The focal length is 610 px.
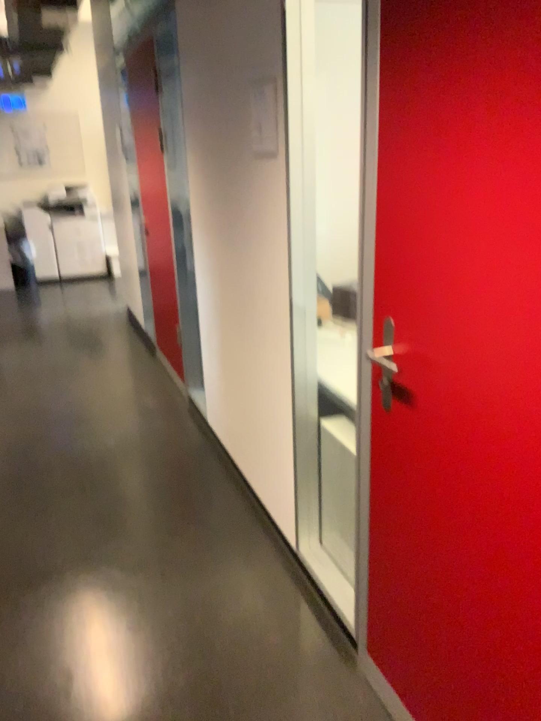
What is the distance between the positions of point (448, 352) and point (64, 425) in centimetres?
308

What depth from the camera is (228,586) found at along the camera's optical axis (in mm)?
2287

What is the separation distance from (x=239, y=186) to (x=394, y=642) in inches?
63.5

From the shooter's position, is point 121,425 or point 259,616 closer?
point 259,616

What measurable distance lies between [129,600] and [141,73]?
295cm

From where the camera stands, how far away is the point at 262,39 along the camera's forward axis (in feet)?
6.11

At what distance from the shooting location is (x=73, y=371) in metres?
4.78

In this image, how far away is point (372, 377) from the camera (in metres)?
1.51

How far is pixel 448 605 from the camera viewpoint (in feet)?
4.35

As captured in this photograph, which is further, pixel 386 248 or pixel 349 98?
pixel 349 98

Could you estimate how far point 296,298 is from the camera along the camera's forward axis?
1968 millimetres

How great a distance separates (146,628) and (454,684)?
1137mm

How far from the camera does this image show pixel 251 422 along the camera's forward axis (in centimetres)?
254

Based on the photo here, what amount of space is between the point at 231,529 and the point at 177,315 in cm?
186

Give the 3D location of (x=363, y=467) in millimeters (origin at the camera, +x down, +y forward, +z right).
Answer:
(306, 1613, 251)

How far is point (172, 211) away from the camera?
384cm

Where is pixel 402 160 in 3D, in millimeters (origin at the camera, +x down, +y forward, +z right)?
(-399, 1257, 277)

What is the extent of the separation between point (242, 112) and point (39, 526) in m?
1.96

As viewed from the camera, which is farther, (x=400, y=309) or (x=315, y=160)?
(x=315, y=160)

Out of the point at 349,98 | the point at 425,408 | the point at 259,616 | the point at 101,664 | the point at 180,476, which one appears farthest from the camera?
the point at 180,476

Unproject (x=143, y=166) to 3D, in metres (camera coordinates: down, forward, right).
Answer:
(-1.18, 3.84, -0.80)

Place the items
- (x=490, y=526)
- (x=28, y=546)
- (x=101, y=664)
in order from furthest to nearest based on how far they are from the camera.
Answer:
(x=28, y=546), (x=101, y=664), (x=490, y=526)

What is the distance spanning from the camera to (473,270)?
109 cm
